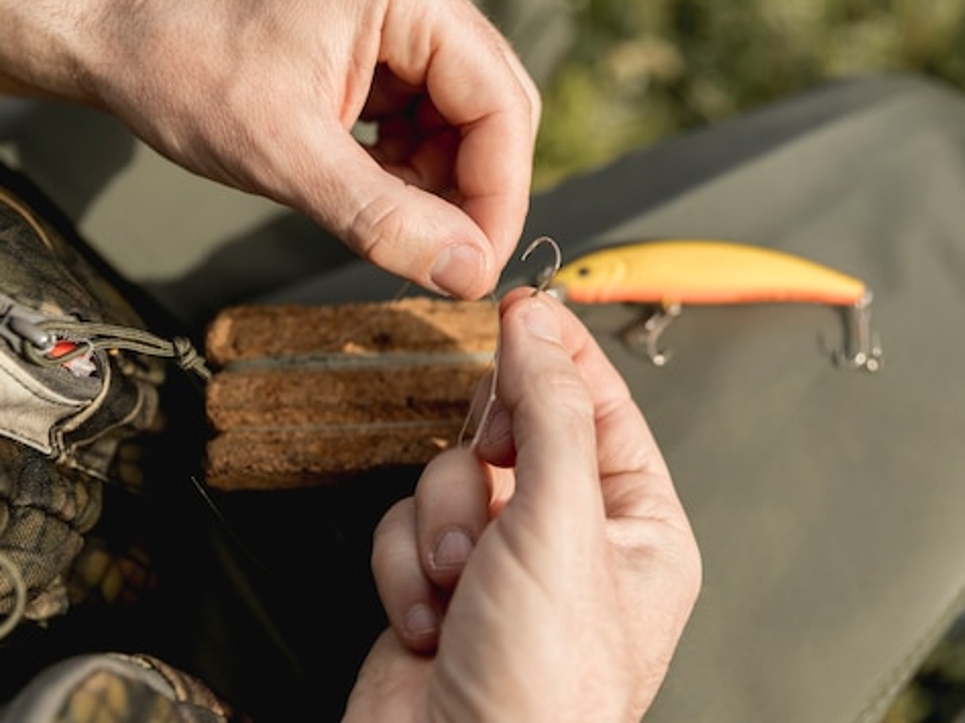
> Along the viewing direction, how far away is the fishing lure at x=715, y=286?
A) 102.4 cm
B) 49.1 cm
B
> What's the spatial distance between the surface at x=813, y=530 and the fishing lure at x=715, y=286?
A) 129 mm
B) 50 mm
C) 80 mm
C
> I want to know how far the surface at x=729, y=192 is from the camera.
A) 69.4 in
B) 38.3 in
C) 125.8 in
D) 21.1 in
D
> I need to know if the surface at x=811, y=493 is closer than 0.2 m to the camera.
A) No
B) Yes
A
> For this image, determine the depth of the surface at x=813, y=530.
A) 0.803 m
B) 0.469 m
B
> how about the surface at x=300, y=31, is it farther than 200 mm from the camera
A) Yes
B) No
A
